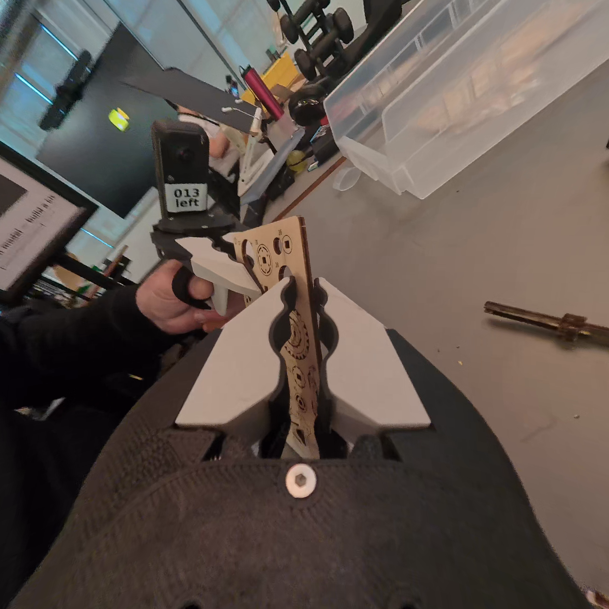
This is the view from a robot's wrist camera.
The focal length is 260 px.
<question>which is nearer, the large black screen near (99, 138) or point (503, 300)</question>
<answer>point (503, 300)</answer>
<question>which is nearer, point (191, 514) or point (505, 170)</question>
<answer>point (191, 514)</answer>
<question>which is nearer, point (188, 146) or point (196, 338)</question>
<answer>point (188, 146)</answer>
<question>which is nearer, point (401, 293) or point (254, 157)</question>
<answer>point (401, 293)</answer>
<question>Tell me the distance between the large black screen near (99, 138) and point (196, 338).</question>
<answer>about 3.714 m</answer>
